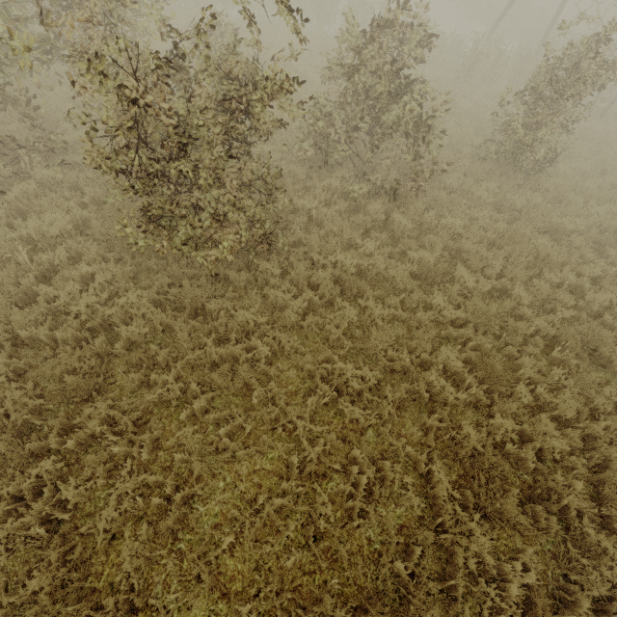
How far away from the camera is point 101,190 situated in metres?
7.00

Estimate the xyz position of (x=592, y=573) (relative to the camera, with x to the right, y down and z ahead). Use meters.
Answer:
(3.56, 3.32, 3.87)

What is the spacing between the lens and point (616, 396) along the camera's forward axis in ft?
18.7

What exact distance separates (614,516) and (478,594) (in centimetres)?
271

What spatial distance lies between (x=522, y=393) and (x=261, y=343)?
187 inches

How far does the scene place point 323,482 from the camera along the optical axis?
4.45 m

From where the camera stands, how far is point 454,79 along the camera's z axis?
15383mm

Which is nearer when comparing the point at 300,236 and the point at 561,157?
the point at 300,236

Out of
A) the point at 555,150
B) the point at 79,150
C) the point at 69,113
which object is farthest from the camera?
the point at 555,150

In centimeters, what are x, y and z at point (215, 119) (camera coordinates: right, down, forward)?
(-113, -230, 374)

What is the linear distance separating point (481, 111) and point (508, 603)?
50.8ft

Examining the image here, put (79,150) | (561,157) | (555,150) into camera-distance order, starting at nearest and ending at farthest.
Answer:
1. (79,150)
2. (555,150)
3. (561,157)

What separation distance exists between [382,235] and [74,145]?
796 cm

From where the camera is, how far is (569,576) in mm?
3791

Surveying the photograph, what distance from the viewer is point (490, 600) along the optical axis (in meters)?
3.91

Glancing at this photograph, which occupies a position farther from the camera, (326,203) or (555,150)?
(555,150)

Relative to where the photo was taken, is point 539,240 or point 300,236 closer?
point 300,236

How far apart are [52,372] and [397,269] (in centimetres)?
611

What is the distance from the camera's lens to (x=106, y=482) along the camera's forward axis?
4.09 m

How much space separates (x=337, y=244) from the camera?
701 cm

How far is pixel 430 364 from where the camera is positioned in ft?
18.8

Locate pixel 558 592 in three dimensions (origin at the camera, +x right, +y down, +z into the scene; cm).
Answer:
(319, 363, 394)
